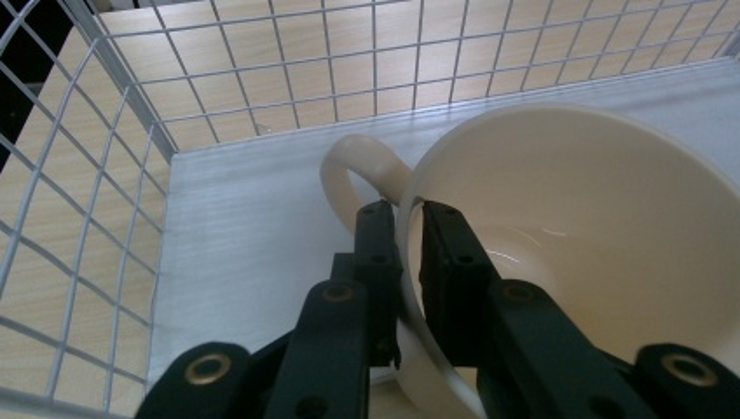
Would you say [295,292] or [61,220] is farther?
[61,220]

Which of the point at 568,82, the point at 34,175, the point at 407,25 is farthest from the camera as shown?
the point at 407,25

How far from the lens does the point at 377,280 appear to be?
7.8 cm

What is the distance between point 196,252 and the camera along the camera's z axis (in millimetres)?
189

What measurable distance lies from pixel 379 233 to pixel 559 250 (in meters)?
0.12

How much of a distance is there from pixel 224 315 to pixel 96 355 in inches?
2.51

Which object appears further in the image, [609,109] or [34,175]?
[609,109]

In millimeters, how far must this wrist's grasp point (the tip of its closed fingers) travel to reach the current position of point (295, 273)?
86

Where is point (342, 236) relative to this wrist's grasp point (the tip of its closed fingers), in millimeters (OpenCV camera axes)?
(-24, 7, 81)

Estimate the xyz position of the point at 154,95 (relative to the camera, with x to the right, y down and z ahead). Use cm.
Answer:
(-16.1, -8.6, 28.3)

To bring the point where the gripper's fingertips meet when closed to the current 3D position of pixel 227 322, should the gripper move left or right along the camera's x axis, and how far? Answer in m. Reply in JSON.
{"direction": "left", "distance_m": 0.073}

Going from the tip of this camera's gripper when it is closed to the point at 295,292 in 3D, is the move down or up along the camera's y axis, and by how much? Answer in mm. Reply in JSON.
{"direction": "down", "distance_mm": 32}

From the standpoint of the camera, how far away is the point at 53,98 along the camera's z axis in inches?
11.55

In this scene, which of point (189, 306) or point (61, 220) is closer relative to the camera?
point (189, 306)

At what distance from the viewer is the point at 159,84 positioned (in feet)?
0.95

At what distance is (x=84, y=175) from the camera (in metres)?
0.24

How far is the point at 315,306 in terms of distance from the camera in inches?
2.66

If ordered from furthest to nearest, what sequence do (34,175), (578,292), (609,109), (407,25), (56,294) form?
(407,25) > (609,109) > (56,294) > (578,292) > (34,175)

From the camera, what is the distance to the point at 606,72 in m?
0.28

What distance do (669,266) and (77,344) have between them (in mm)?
251

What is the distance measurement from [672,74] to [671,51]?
0.05m

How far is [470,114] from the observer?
0.812 feet

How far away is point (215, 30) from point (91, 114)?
5.02 inches

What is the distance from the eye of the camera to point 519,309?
6.6 cm

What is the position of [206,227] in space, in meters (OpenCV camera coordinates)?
(-0.085, 0.010, 0.198)

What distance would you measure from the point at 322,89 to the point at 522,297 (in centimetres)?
24.5

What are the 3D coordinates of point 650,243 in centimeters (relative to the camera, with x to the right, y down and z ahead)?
(10.8, 1.3, 14.3)
